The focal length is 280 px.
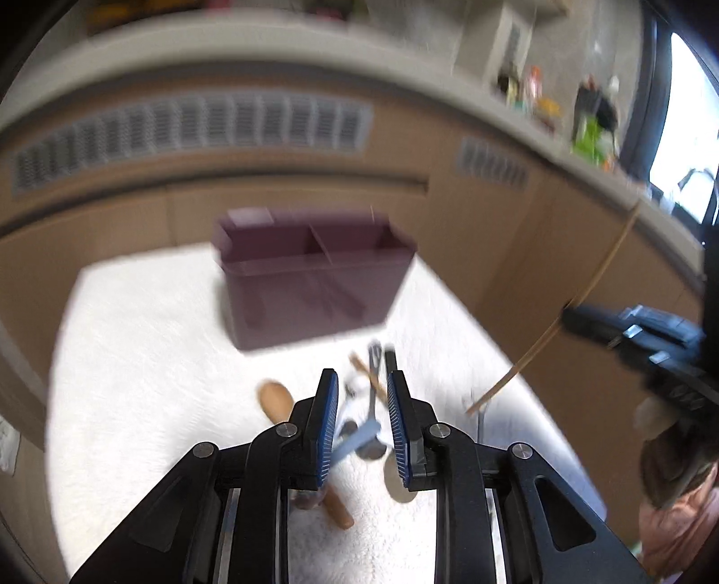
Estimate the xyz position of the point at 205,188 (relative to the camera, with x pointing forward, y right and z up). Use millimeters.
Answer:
(318, -216, 161)

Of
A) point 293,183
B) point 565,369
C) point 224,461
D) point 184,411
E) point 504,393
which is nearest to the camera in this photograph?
point 224,461

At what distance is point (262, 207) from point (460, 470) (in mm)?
408

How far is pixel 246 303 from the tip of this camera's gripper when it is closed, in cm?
12.7

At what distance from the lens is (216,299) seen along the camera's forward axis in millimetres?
299

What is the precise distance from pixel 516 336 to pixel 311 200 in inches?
29.14

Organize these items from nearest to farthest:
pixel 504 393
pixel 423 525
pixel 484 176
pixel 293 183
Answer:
pixel 423 525
pixel 504 393
pixel 293 183
pixel 484 176

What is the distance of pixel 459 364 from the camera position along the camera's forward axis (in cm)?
31.5

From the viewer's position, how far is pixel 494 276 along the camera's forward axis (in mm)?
831

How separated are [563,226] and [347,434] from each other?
744mm

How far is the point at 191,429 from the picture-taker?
18.4cm

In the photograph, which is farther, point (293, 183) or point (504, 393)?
point (293, 183)

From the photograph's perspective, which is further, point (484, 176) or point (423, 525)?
point (484, 176)

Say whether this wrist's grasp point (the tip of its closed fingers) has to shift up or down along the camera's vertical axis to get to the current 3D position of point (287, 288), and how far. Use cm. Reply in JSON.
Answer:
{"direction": "up", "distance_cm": 4.7}

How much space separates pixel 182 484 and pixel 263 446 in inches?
1.12

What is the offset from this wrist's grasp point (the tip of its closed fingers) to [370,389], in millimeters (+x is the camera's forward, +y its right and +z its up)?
(133, 10, -49)

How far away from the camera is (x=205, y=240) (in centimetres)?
36.7

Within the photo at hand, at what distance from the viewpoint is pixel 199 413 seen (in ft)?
0.65

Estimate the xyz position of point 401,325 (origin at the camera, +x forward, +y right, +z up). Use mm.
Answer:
(342, 51, -27)

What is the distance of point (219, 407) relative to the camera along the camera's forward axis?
8.21 inches

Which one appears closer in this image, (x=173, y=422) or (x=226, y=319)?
(x=173, y=422)

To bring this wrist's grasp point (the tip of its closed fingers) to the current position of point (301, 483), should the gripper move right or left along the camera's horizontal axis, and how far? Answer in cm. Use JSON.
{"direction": "left", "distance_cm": 1.7}

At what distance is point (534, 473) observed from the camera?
2.08 inches

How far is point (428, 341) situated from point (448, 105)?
395 mm

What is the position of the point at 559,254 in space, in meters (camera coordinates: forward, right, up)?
(0.611, 0.551, 0.136)

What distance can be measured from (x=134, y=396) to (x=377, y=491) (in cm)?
23.5

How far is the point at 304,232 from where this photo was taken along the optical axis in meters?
0.28
